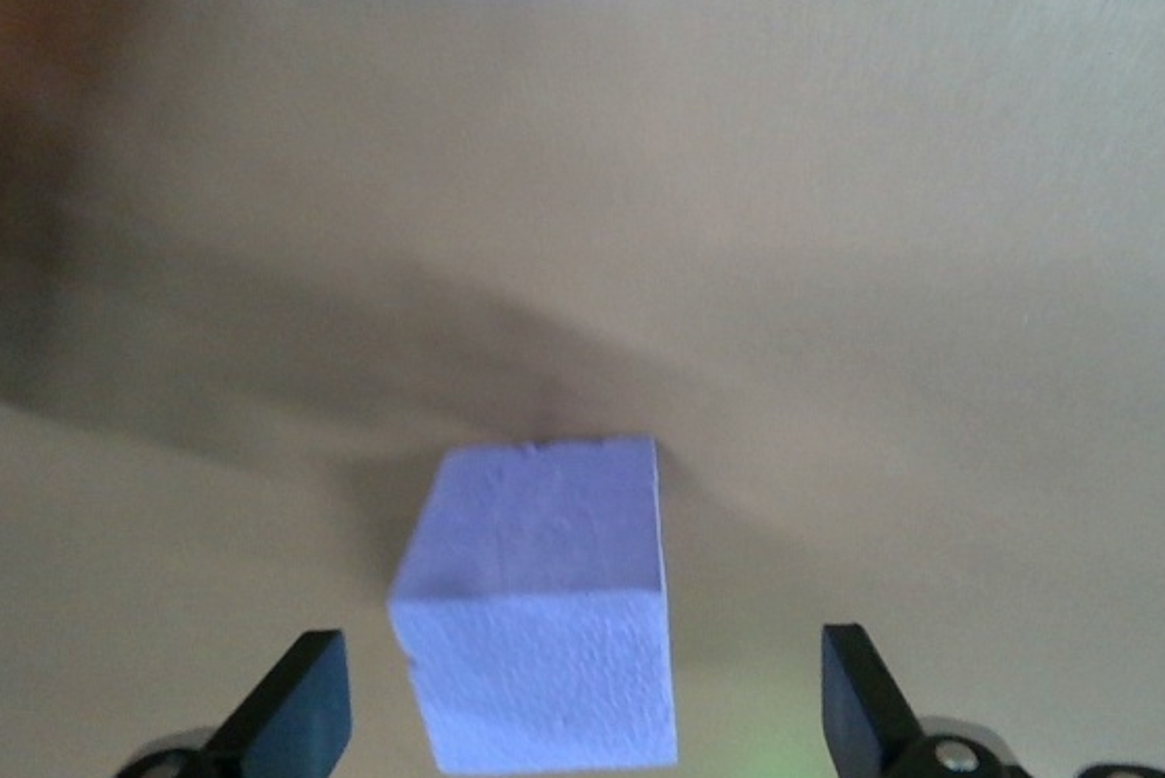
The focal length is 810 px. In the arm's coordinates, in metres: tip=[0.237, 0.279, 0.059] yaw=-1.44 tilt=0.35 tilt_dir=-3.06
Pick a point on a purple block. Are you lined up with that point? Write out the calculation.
Purple block: pixel (526, 595)
Where the gripper would land: (588, 623)
Error right in the picture ≈ -0.013 m
Error up in the picture ≈ 0.007 m
Picture right, in the arm's axes = (cos(yaw), sin(yaw)) = (cos(-1.44), sin(-1.44)) = (0.130, -0.991)
Picture up, in the arm's axes = (-sin(yaw), cos(yaw)) = (0.991, 0.130)
Move = error right * picture right + error up * picture up = -0.013 * (0.130, -0.991) + 0.007 * (0.991, 0.130) = (0.005, 0.014) m
Target = tip + move = (0.237, 0.279) + (0.005, 0.014) = (0.242, 0.293) m
Length of the move = sqrt(0.005^2 + 0.014^2) = 0.015 m
Lined up (within 0.02 m)? 0.015 < 0.02, so yes
